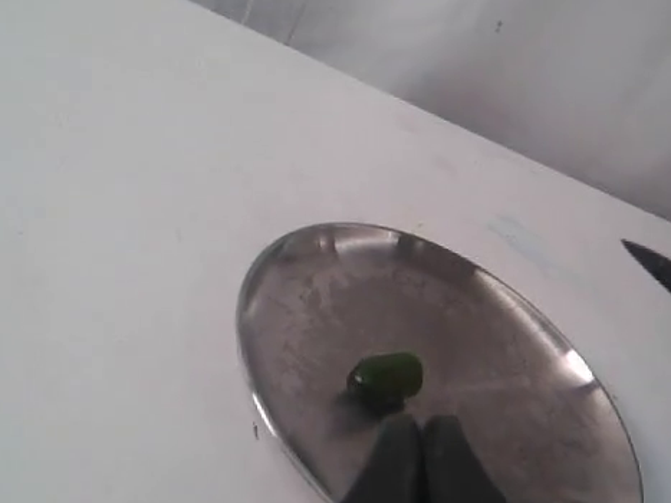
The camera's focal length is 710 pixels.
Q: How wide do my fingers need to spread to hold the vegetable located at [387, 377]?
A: 3.0 centimetres
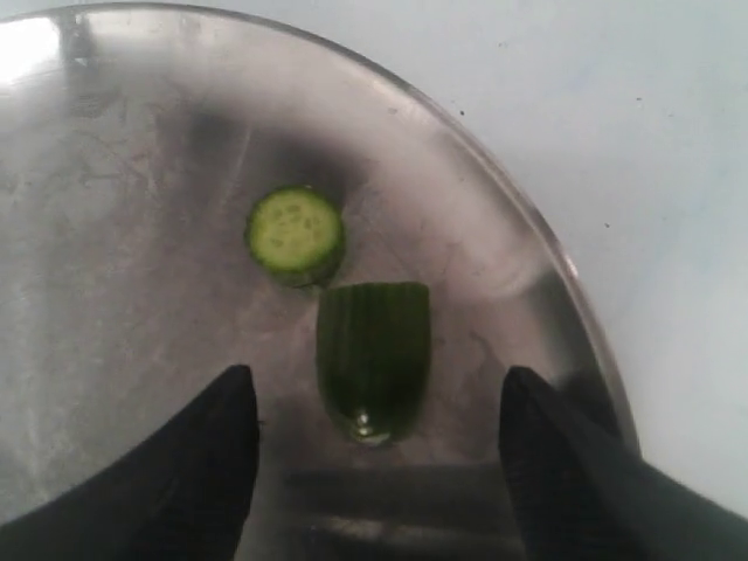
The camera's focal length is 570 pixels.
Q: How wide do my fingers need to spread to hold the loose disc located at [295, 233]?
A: 2.5 centimetres
